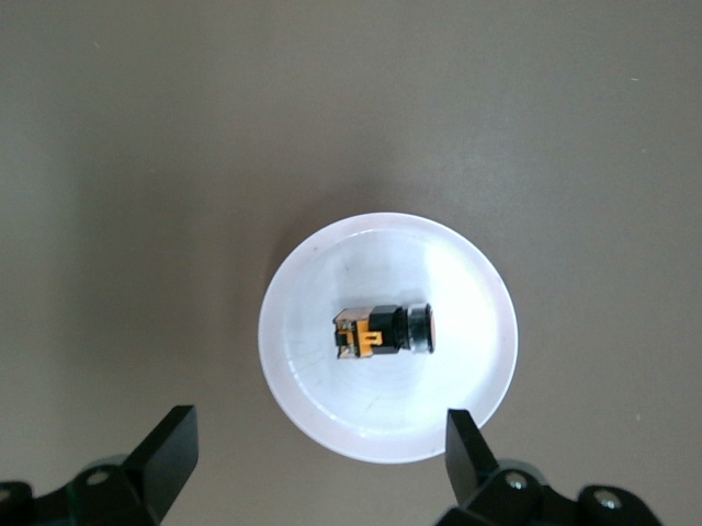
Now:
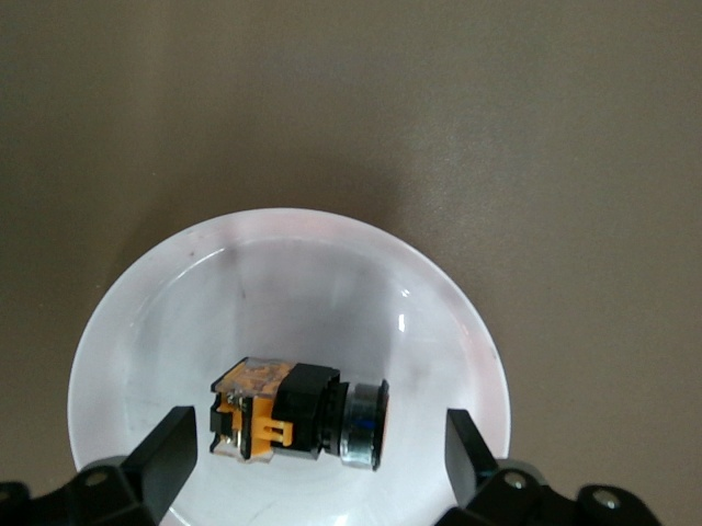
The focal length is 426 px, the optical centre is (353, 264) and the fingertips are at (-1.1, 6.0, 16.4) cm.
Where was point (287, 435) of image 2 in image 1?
[379, 338]
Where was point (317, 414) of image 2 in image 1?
[393, 325]
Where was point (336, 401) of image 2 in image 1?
[402, 318]
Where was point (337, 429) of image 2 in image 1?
[405, 331]
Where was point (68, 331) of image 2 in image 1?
[249, 304]
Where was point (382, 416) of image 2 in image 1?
[429, 322]
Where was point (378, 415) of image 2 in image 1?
[427, 322]
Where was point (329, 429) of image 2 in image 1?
[401, 331]
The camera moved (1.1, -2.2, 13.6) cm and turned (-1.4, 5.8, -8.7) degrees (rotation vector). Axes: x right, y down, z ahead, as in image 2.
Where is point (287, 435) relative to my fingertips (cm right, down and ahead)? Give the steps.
Same point in image 1: (379, 338)
Lens distortion: small
With the camera's turn undone = (379, 338) rotated by (1.4, -5.8, 8.7) degrees = (325, 327)
Disparity in y = 327 - 435 = -108 px
Pixels from centre = 327 - 264 = 63 px
Depth = (focal length * move down - pixels from centre * move ahead) / disparity = (426 * (-2.2) - 63 * 13.6) / (-108) = (-937.2 - 856.8) / (-108) = -1794 / (-108) = 16.6 cm
Right of the camera = (x - centre x) * depth / focal length = (287 - 353) * 16.6 / 426 = -2.6 cm
Down from the camera = (y - centre y) * depth / focal length = (435 - 264) * 16.6 / 426 = 6.7 cm
From the fingertips = (right, down, depth) - fingertips = (-2.6, 6.7, 16.6) - (-1.1, 6.0, 16.4) = (-1.5, 0.7, 0.2) cm
Would closing now pinch that exact spot? yes
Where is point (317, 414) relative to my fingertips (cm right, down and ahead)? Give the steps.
Same point in image 1: (393, 325)
Lens distortion: small
With the camera's turn undone = (393, 325) rotated by (1.4, -5.8, 8.7) degrees = (341, 316)
Disparity in y = 316 - 414 = -98 px
Pixels from centre = 316 - 264 = 52 px
Depth = (focal length * move down - pixels from centre * move ahead) / disparity = (426 * (-2.2) - 52 * 13.6) / (-98) = (-937.2 - 707.2) / (-98) = -1644.4 / (-98) = 16.8 cm
Right of the camera = (x - centre x) * depth / focal length = (317 - 353) * 16.8 / 426 = -1.4 cm
Down from the camera = (y - centre y) * depth / focal length = (414 - 264) * 16.8 / 426 = 5.9 cm
From the fingertips = (right, down, depth) - fingertips = (-1.4, 5.9, 16.8) - (-1.1, 6.0, 16.4) = (-0.3, -0.1, 0.4) cm
Would closing now pinch that exact spot? yes
